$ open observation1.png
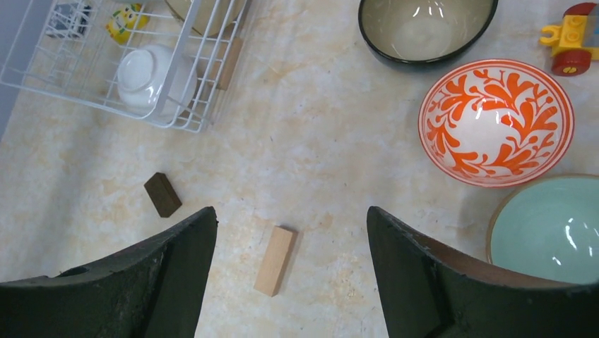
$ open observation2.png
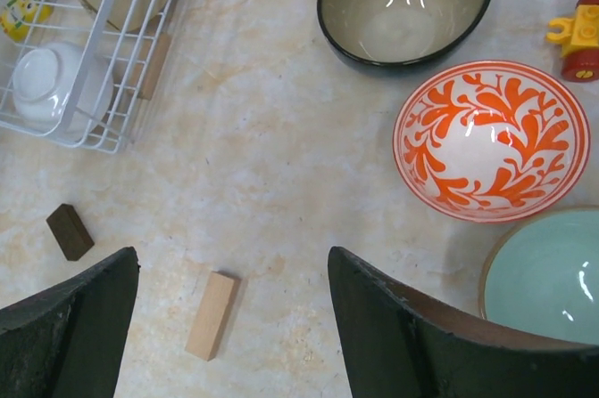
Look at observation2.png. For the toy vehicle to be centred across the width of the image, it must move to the left.
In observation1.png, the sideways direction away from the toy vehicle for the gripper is left.
